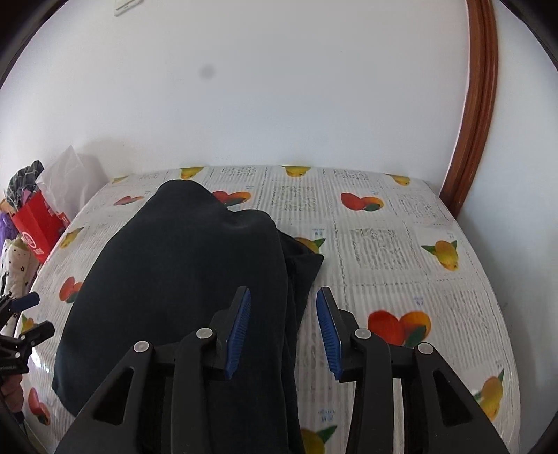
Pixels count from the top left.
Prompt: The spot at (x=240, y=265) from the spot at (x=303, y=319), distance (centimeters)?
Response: It's about 9.4 cm.

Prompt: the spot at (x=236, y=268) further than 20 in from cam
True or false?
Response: false

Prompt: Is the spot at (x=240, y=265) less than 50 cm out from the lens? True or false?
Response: true

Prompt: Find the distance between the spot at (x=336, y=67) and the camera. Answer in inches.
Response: About 12.3 in.

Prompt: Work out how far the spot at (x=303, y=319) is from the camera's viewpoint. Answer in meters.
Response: Close to 0.227 m.

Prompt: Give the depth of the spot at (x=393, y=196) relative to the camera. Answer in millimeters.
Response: It's roughly 402 mm from the lens.

